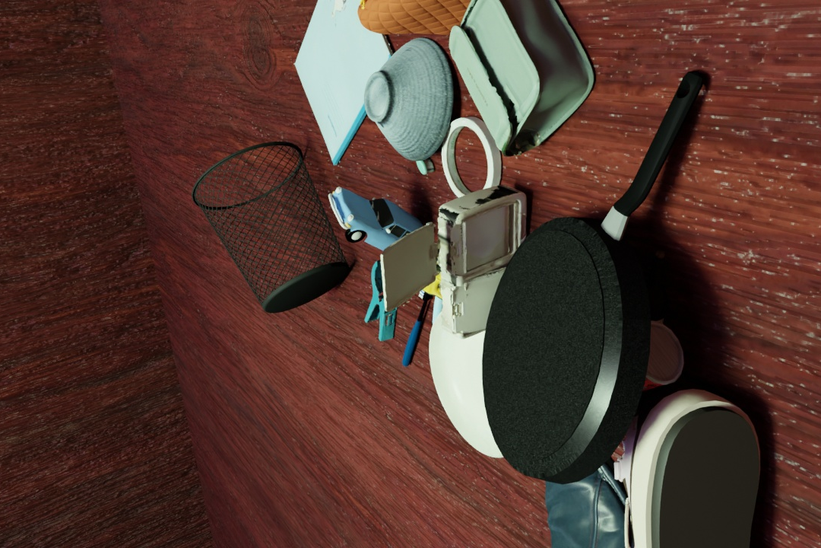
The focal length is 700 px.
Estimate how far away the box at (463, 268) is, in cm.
67.4
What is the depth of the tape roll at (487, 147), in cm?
75.1
